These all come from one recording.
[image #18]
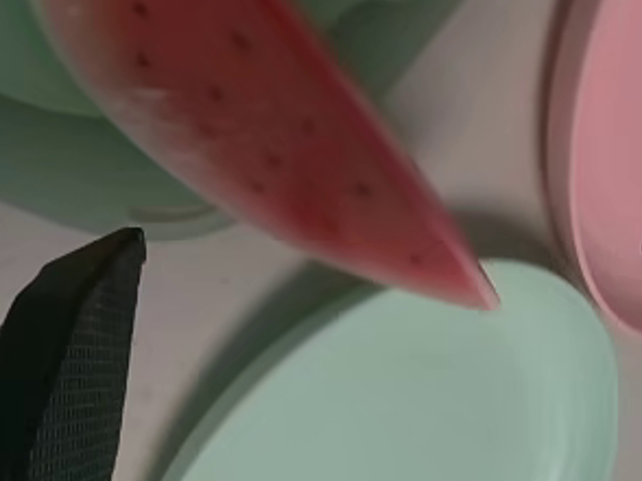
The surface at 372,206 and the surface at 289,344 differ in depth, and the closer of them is the surface at 372,206.
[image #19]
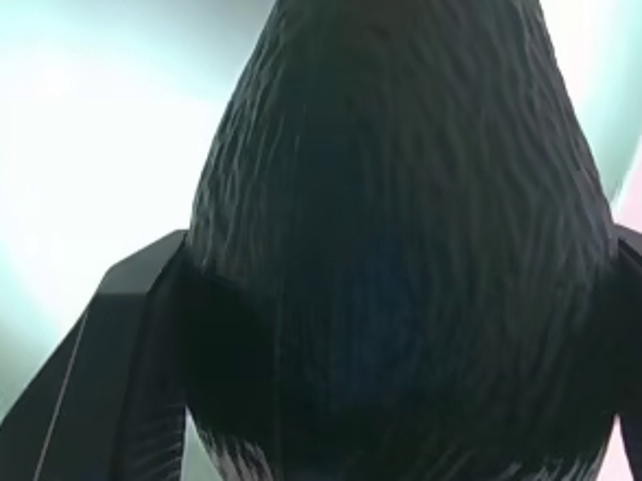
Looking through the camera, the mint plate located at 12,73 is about 0.158 m away.
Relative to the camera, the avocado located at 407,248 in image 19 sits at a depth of 0.087 m.
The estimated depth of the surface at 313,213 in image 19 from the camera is 0.089 m.
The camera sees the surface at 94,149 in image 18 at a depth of 0.196 m.
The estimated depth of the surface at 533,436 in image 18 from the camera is 0.304 m.
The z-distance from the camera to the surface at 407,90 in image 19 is 0.087 m.
